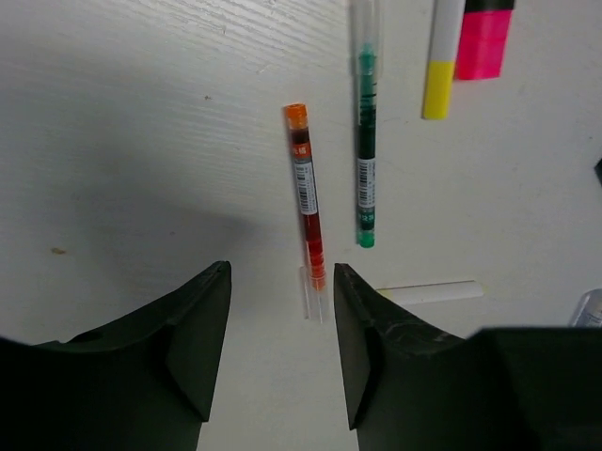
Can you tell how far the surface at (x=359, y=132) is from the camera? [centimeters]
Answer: 19.6 cm
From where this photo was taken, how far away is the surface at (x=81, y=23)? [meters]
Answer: 0.140 m
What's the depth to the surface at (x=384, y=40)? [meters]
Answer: 0.184 m
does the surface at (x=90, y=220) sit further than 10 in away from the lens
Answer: no
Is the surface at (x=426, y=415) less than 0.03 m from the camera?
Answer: no
